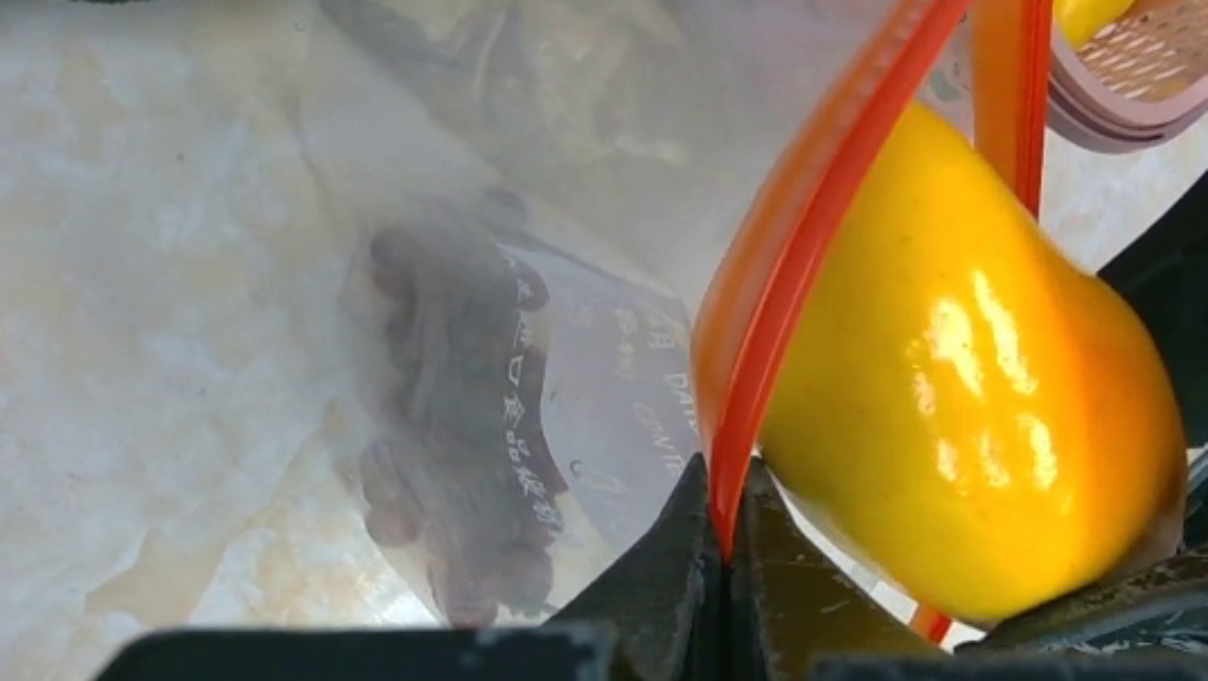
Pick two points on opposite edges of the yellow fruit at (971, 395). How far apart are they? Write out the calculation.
Real size ≈ 6.2 cm
Endpoints: (832, 533), (1091, 278)
Size in pixels = √((1091 − 832)² + (533 − 278)²) = 363 px
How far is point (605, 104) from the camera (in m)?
0.370
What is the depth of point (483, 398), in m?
0.342
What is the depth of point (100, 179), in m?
0.288
